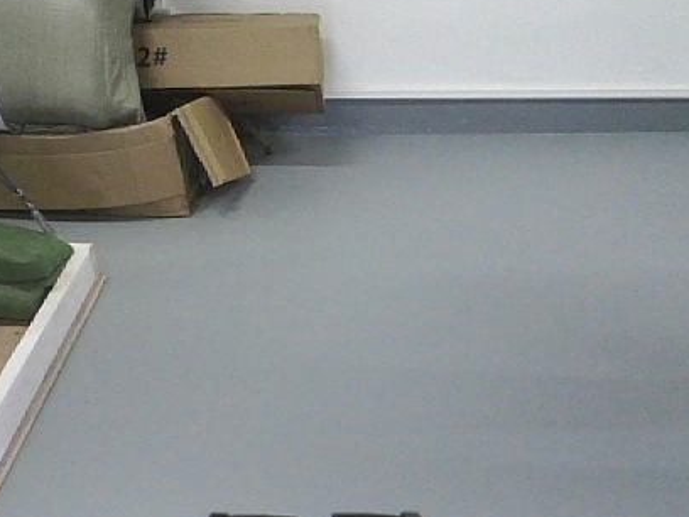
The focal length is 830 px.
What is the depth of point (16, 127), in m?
2.006
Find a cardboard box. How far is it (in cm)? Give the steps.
Location: (255, 63)
Edges: (228, 14), (228, 108)
Apparent span = 108 - 14 = 94 px
True span ≈ 25.8 cm
Depth = focal length · true span / apparent span = 830 · 25.8 / 94 = 227.8 cm
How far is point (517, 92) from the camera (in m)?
2.506
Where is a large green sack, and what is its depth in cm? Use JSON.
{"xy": [61, 66], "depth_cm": 193.5}
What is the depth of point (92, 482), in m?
1.403
